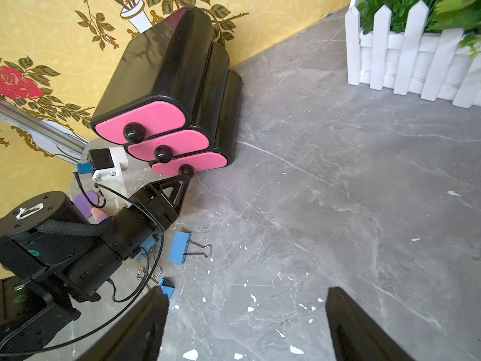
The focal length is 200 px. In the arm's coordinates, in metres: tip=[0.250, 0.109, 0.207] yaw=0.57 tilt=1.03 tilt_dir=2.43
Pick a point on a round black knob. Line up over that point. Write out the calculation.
Round black knob: pixel (185, 169)
Going straight down, the gripper lands at: (314, 300)
Offset right in the picture ~ -0.206 m
Offset up in the picture ~ 0.210 m
Picture right, in the arm's axes = (cos(yaw), sin(yaw)) = (cos(0.57), sin(0.57)) = (0.842, 0.540)
Picture up, in the arm's axes = (-sin(yaw), cos(yaw)) = (-0.540, 0.842)
Move = offset right * picture right + offset up * picture up = -0.206 * (0.842, 0.540) + 0.210 * (-0.540, 0.842) = (-0.287, 0.066) m
Target = tip + move = (0.250, 0.109) + (-0.287, 0.066) = (-0.037, 0.175) m
Distance to move = sqrt((-0.287)**2 + 0.066**2) = 0.294 m
Lined up before the move (within 0.02 m)? 0.294 >= 0.02, so no
